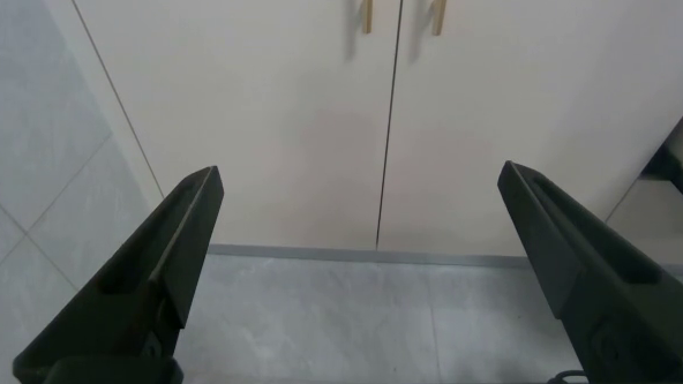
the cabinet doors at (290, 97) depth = 55.4 centimeters
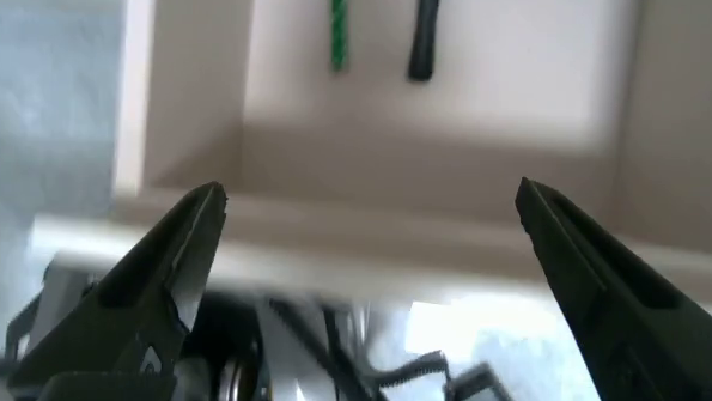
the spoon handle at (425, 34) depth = 33.9 centimeters
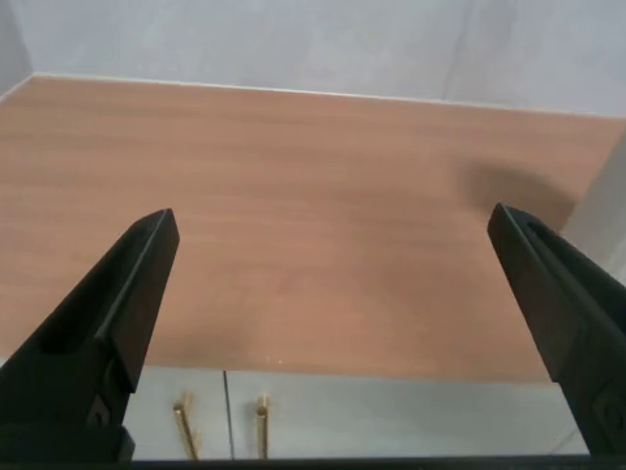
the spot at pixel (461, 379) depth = 39.0 centimeters
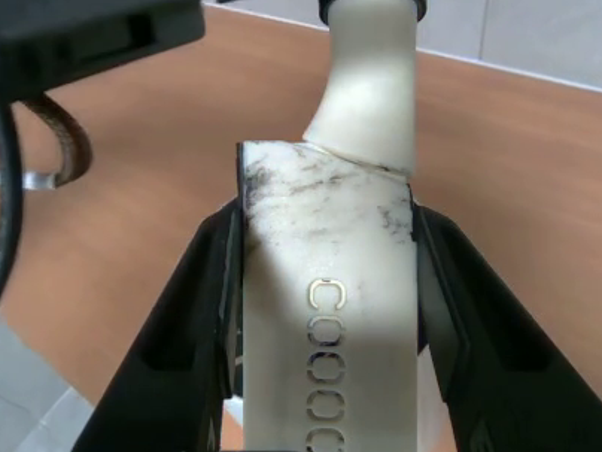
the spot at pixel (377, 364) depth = 11.5 centimeters
